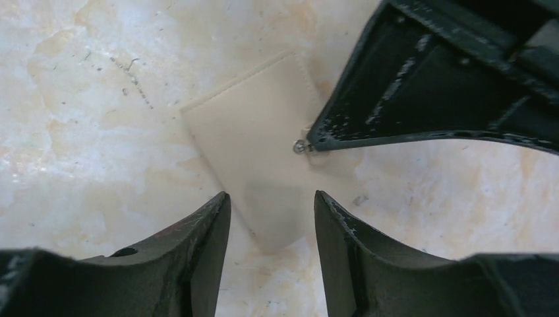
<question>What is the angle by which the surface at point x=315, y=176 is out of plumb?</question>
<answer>85 deg</answer>
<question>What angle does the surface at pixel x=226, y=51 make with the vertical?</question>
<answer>90 deg</answer>
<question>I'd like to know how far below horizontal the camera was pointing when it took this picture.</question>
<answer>68 deg</answer>
